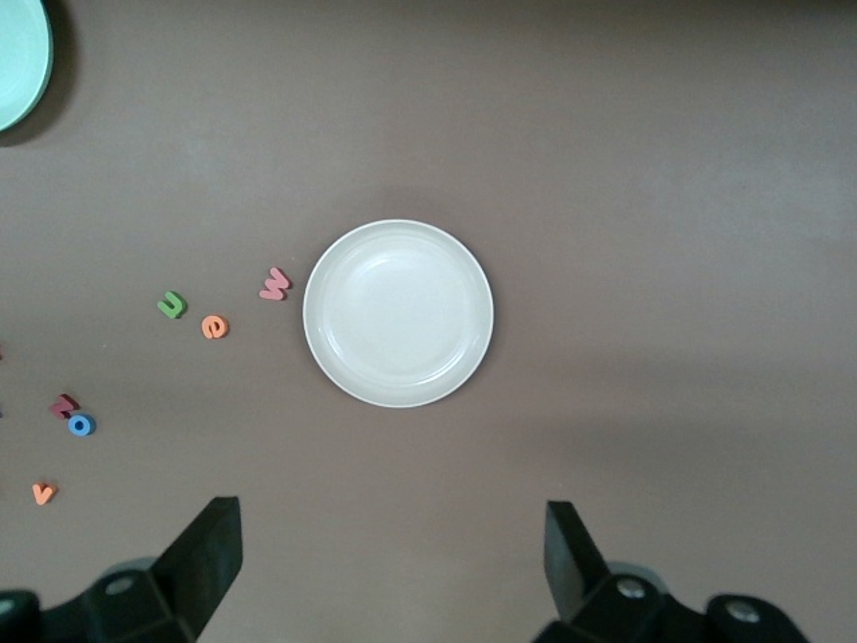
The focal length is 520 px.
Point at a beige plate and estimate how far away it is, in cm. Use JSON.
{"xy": [398, 312], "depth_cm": 56.0}
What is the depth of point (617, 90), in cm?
52.6
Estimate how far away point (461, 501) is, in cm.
60.3
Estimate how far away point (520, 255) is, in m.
0.555
